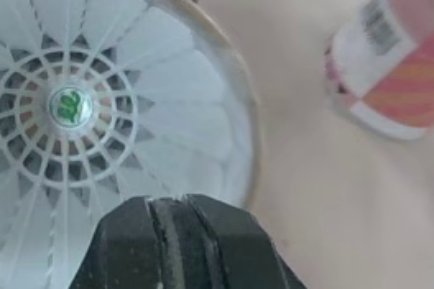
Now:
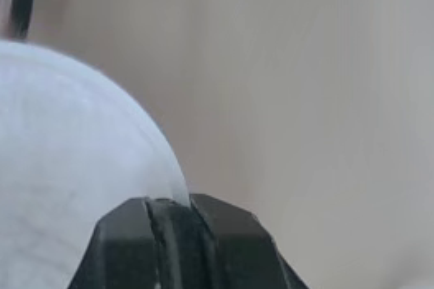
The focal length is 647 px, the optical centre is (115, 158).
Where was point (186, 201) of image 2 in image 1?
on the gripper
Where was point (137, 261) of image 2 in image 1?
on the gripper
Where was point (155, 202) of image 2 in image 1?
on the gripper
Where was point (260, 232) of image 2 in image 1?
on the gripper
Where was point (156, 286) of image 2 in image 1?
on the gripper
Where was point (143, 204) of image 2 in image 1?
on the gripper
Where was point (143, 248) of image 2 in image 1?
on the gripper
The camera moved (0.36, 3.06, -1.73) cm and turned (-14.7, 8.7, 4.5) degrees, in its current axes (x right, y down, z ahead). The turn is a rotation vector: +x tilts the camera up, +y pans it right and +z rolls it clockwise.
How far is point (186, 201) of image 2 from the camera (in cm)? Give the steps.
Match in image 1: it moves with the camera, so can't triangulate
Estimated depth ≈ 9.2 cm
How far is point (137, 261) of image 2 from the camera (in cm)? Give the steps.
Match in image 1: it moves with the camera, so can't triangulate
Estimated depth ≈ 7.0 cm
